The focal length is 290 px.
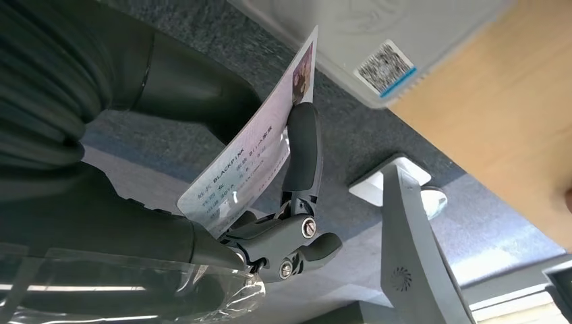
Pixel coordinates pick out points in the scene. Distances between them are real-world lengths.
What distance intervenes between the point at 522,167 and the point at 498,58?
0.434ft

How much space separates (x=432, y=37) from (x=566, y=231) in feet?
1.247

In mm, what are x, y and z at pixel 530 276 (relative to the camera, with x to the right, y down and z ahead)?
(2172, 978, 2544)

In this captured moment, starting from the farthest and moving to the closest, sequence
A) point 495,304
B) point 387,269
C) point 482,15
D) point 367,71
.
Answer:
point 495,304 > point 387,269 > point 367,71 > point 482,15

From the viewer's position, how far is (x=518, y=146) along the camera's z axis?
23.3cm

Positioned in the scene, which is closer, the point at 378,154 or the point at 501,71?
the point at 501,71

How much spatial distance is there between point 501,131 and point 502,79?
5.3 cm

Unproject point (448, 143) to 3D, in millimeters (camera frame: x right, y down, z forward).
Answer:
(129, -18, 228)

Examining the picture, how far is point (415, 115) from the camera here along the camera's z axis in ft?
0.676

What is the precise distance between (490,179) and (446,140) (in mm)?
83

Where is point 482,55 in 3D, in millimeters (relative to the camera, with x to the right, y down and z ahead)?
(117, -66, 171)

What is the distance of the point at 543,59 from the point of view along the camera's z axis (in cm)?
17.4

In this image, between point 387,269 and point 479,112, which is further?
point 387,269

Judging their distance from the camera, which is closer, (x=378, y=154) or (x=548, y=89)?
(x=548, y=89)

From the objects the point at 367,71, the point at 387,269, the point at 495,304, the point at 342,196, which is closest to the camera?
the point at 367,71

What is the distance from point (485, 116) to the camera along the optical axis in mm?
207

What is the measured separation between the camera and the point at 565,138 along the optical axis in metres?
0.227

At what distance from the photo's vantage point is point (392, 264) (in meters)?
1.117

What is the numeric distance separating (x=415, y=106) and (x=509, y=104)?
6.6cm

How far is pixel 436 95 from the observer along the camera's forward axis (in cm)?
19.3

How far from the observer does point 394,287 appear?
3.538ft

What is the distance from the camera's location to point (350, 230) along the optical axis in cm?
181.9

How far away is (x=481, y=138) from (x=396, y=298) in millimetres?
1009
